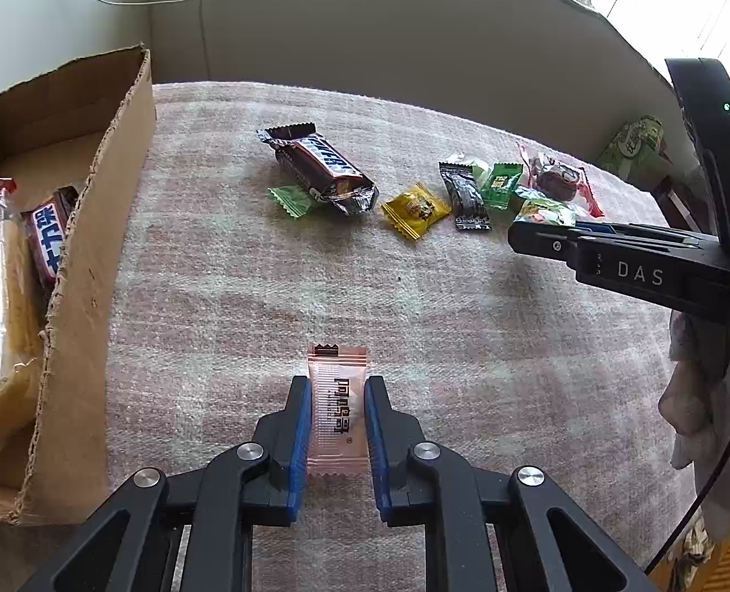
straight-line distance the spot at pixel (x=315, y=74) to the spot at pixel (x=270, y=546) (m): 0.696
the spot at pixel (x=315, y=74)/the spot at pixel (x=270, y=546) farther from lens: spot at pixel (x=315, y=74)
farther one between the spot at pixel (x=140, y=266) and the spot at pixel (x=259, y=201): spot at pixel (x=259, y=201)
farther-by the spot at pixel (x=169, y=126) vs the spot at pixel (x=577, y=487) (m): 0.053
